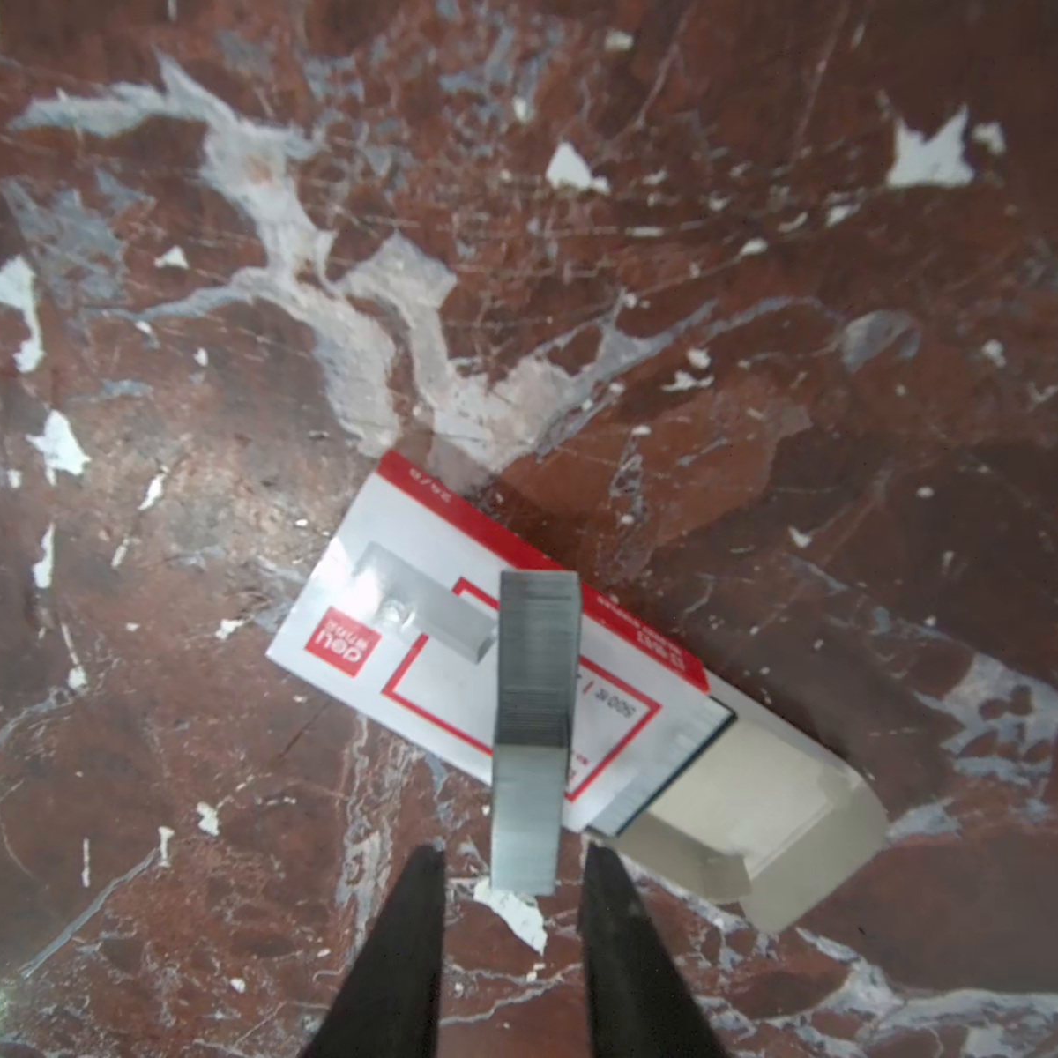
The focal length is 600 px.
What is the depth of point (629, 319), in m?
0.092
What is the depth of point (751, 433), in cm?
9.8
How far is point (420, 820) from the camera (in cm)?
13.3
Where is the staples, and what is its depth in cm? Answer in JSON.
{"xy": [529, 724], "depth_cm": 9.5}
